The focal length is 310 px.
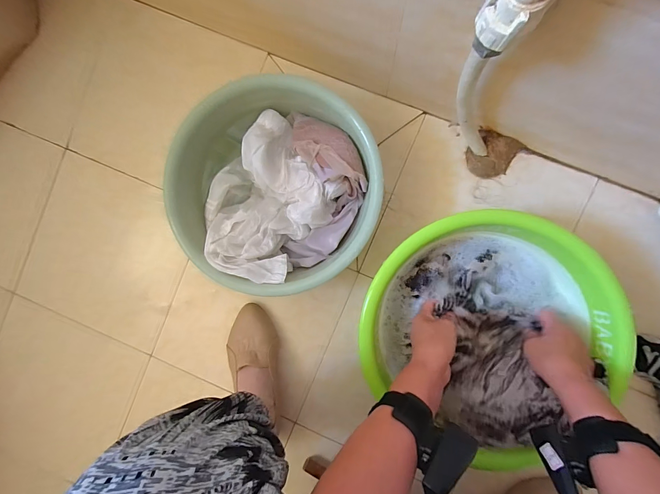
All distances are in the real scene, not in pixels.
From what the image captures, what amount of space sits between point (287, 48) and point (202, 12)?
0.160 metres

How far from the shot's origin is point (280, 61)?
1.830 ft

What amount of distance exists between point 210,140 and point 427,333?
1.359 feet

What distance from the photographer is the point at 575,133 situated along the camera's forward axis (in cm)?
42.7

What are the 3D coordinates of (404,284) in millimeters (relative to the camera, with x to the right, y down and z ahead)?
(117, 58, 488)

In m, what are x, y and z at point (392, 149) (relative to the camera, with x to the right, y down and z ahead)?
(0.110, -0.171, 0.544)

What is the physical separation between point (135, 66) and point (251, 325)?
0.523 meters

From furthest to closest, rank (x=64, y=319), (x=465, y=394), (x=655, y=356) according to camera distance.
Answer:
(x=64, y=319)
(x=655, y=356)
(x=465, y=394)

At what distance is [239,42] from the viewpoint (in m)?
0.558

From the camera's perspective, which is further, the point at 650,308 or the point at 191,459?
the point at 650,308

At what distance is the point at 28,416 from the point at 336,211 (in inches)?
27.65

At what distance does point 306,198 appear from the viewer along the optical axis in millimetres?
461

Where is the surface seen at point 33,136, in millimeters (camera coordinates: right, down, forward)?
(-554, -207, 581)

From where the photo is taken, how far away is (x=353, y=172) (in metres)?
0.435

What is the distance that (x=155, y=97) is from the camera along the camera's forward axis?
0.568m

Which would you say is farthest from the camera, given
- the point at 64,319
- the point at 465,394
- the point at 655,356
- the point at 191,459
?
the point at 64,319

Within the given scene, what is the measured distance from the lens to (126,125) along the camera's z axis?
0.565m

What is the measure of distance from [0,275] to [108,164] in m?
0.326

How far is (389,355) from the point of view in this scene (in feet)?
1.612

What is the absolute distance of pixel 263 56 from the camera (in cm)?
57.0

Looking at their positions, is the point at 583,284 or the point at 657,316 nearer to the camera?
the point at 583,284

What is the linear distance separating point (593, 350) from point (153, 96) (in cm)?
82.0
